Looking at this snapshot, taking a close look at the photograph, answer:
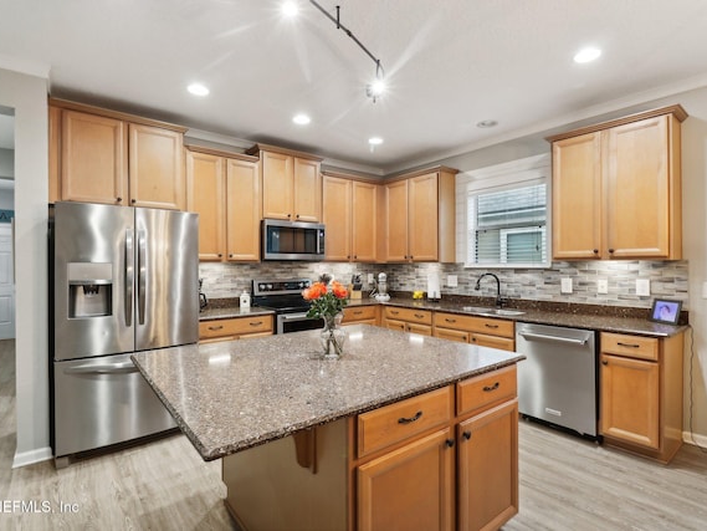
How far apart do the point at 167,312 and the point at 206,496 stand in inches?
53.6

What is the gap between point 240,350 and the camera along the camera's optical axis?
2022mm

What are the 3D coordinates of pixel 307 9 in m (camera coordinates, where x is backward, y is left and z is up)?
(-1.97, 0.24, 1.34)

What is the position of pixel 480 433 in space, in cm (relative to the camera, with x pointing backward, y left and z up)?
(-173, -57, -76)

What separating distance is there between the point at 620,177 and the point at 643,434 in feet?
6.10

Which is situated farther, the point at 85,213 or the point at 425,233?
the point at 425,233

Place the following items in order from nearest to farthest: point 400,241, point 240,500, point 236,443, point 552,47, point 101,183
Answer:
1. point 236,443
2. point 240,500
3. point 552,47
4. point 101,183
5. point 400,241

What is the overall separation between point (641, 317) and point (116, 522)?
12.8 feet

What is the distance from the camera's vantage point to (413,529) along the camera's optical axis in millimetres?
1439

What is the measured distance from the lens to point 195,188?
11.5 feet

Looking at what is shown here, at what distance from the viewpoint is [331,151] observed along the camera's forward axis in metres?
4.57

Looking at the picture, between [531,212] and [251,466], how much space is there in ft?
11.4

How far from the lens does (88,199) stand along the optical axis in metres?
2.82

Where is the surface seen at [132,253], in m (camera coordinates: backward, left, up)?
(-2.73, 1.65, 0.09)

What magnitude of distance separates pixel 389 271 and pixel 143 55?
12.6 feet

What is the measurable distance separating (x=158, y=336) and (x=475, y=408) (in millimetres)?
2371

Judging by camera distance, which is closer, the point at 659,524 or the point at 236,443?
the point at 236,443

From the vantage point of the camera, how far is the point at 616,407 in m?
2.73

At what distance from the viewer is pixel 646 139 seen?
2867mm

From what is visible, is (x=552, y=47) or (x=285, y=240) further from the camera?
(x=285, y=240)

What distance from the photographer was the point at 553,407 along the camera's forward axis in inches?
120

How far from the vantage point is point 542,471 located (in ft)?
8.19

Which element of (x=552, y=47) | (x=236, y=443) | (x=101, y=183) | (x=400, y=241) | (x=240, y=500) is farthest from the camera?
(x=400, y=241)
